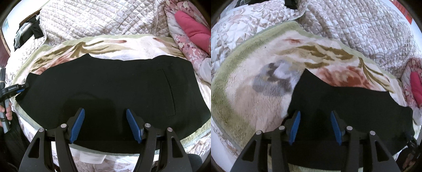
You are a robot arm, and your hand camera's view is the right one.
### Distance from camera to the surface at (x=374, y=80) minus distance to the blanket at (x=250, y=79): what is it? Give it in centimetres. Round it.
15 centimeters

### how far is it the pants at (x=356, y=106) to the blanket at (x=250, y=79)
Give it in centimetres. Round it.
22 centimeters

### Is the surface at (x=306, y=131) more in the foreground than the pants at (x=356, y=106)?
Yes

